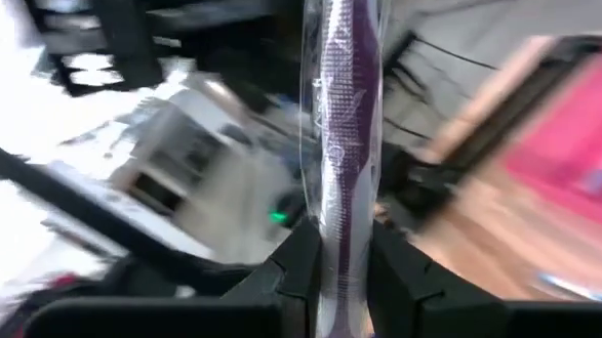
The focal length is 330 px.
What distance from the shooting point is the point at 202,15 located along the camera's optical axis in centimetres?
18.3

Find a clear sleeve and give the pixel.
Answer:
(339, 123)

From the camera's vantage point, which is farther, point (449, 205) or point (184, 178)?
point (184, 178)

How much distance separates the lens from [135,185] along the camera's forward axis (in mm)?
4569

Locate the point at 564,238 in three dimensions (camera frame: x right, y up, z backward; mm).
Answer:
(313, -82, -382)

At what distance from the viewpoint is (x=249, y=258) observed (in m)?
3.421

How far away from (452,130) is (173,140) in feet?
14.866

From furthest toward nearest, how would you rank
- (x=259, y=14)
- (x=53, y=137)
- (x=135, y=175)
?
(x=135, y=175) → (x=53, y=137) → (x=259, y=14)

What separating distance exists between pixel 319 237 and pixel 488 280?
432mm

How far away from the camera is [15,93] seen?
317.4 centimetres

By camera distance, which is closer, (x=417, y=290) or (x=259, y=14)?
(x=417, y=290)

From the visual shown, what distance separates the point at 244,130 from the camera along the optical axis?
4.913 meters

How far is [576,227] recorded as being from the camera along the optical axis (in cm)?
37.9

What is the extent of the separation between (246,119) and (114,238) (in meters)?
4.456

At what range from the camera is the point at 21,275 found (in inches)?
155.52

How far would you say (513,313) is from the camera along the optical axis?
0.036 meters

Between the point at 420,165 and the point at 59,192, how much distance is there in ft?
1.983

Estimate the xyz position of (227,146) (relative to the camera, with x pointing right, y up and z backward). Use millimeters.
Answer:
(-1067, 318, -4862)
